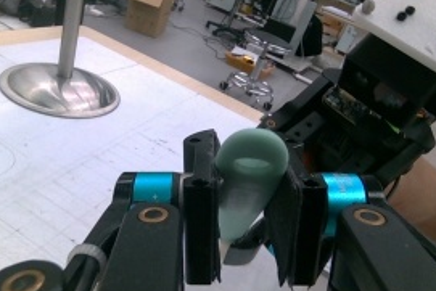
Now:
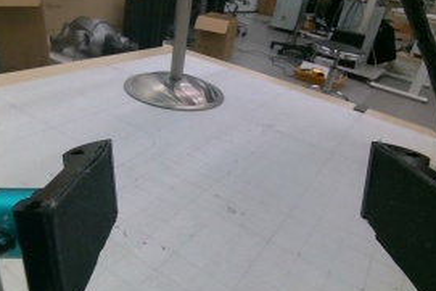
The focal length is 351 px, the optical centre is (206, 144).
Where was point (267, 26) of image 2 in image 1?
[206, 3]
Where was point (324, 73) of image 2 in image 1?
[253, 60]
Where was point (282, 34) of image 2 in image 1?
[219, 14]
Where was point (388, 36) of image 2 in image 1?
[317, 30]
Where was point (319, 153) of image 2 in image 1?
hidden
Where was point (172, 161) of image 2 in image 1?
[30, 190]
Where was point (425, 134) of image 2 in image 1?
hidden
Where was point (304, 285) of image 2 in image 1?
out of view
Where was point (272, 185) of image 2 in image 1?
hidden
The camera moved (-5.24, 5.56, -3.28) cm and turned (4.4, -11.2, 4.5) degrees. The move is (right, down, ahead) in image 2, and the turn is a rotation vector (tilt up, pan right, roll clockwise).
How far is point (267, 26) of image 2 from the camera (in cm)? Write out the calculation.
In image 1: (206, 3)
Lens distortion: small
Without the rotation = (206, 3) rotated by (-4.4, 11.2, -4.5) degrees = (264, 29)
Disparity in x = 264 - 267 = -3 px, too small to triangulate
Estimated depth ~ 427.8 cm
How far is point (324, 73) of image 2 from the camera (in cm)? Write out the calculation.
In image 1: (253, 60)
Lens distortion: small
Without the rotation = (253, 60) rotated by (-4.4, 11.2, -4.5) degrees = (318, 79)
Disparity in x = 318 - 324 = -6 px, too small to triangulate
Estimated depth ~ 271.3 cm
